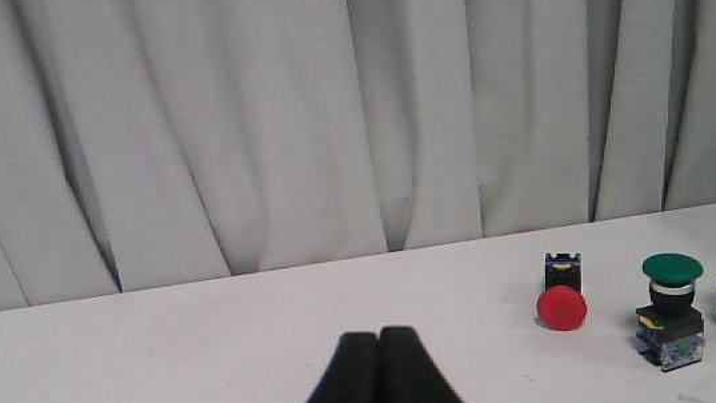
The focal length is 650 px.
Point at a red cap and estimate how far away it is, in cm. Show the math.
Position in the image: (560, 307)
Edge pixels: (536, 308), (586, 308)
Size in the image = 586 − 536 = 50 px
Physical size ≈ 3.8 cm
Depth = focal length × physical size ÷ size in the image = 650 × 3.8 ÷ 50 = 49.4 cm
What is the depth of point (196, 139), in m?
0.619
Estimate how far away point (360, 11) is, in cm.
60.0
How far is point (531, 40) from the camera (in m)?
0.615
